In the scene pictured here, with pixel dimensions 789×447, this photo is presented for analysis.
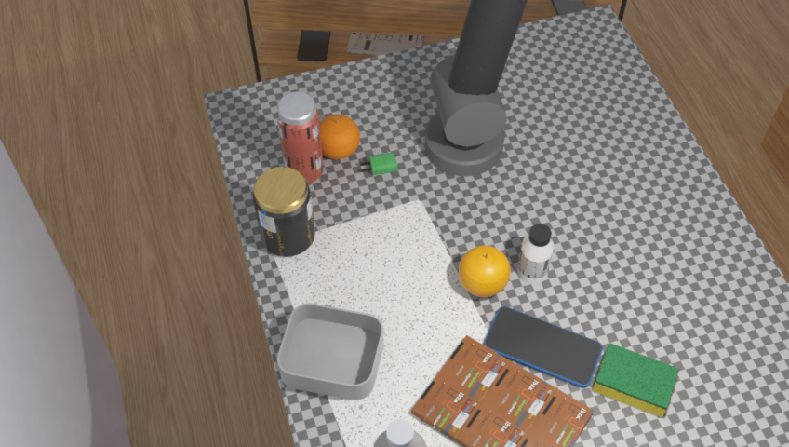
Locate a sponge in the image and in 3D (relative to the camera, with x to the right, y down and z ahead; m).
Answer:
[635,380], at (0.317, 0.206, 1.271)

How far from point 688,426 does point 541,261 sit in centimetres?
29.0

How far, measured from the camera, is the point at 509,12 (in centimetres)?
127.7

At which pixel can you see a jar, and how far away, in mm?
(284,211), 1332 mm

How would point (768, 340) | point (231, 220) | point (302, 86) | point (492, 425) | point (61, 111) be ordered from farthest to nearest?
point (61, 111) > point (231, 220) > point (302, 86) > point (768, 340) > point (492, 425)

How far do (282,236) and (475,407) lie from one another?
0.362 meters

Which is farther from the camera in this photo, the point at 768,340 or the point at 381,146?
the point at 381,146

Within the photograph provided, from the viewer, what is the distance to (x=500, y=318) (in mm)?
1351

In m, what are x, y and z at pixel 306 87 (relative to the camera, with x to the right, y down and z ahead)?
(-0.147, -0.228, 1.622)

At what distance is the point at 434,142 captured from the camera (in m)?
1.505

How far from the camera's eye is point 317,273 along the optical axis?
140.6cm

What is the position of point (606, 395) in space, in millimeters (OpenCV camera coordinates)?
(282, 228, 1288)

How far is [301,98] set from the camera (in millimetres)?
1401

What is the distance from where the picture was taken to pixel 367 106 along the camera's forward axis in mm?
1596

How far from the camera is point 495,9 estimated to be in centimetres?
127.4

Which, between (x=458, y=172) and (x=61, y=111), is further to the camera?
(x=61, y=111)

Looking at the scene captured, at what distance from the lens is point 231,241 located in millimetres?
2442

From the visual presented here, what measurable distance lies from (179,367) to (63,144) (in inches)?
30.79

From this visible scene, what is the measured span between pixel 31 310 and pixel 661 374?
0.933 metres
